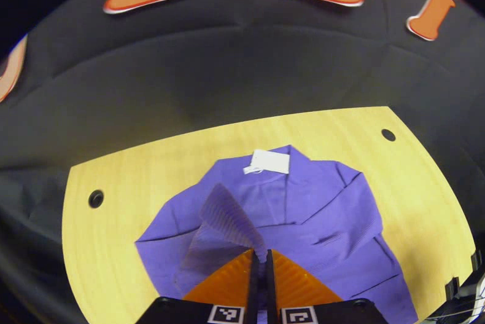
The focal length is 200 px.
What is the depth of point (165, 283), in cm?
28.0
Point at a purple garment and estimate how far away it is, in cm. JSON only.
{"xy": [302, 214], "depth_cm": 37.6}
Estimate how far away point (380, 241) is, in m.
0.330
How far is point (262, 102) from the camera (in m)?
0.456
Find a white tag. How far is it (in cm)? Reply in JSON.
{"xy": [272, 162], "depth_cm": 45.2}
